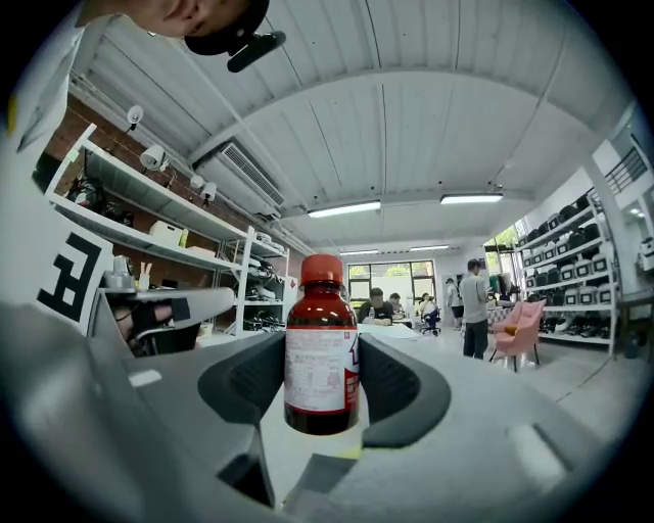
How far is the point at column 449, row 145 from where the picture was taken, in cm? That's 135.6 cm.
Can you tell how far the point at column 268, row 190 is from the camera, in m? The camera is 2.080 m from the point at column 268, row 190.
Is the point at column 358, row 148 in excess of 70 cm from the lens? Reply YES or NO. YES
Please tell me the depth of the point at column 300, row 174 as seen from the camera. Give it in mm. Roughly 2125 mm from the viewpoint.
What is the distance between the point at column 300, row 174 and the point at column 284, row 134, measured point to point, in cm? Around 67.9 cm.
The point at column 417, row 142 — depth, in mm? The depth is 1438 mm.
